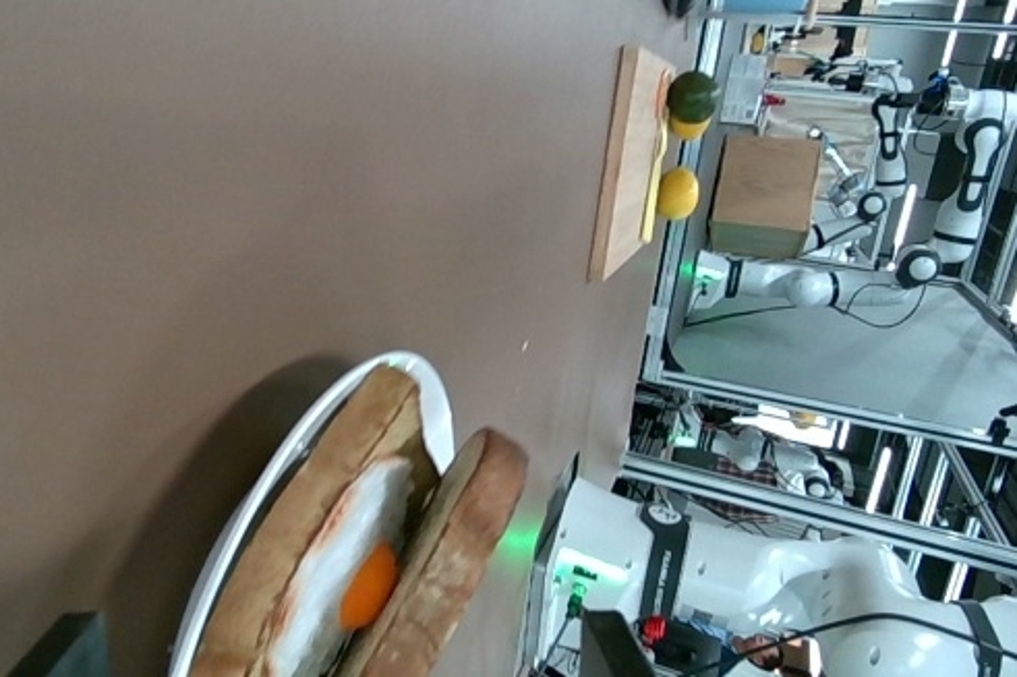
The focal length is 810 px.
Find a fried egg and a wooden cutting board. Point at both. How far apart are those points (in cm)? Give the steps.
Fried egg: pixel (340, 584), depth ≈ 26.9 cm
Wooden cutting board: pixel (645, 75), depth ≈ 84.7 cm
Offset in the image plane ≈ 45.0 cm
Depth offset = 84.7 - 26.9 = 57.8 cm
Straight-line distance = √(offset in the image plane² + depth offset²) = √(45.0² + 57.8²) = 73.3 cm
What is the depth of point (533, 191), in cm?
57.7
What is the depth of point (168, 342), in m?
0.230
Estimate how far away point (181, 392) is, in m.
0.240
